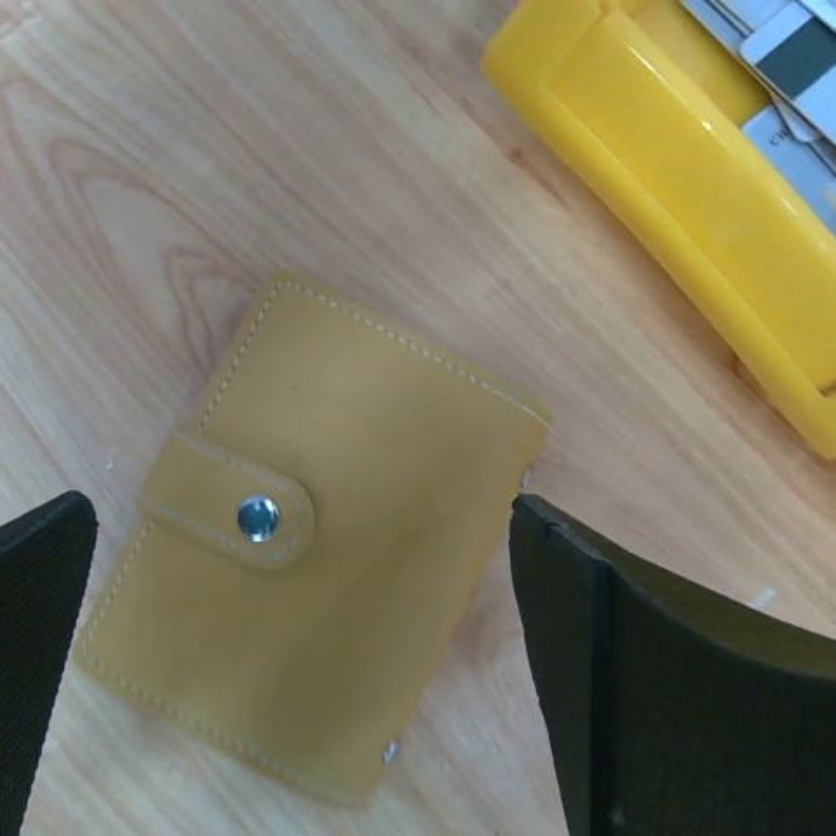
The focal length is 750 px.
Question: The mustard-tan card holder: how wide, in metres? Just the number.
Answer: 0.078

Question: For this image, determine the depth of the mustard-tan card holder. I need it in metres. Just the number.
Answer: 0.168

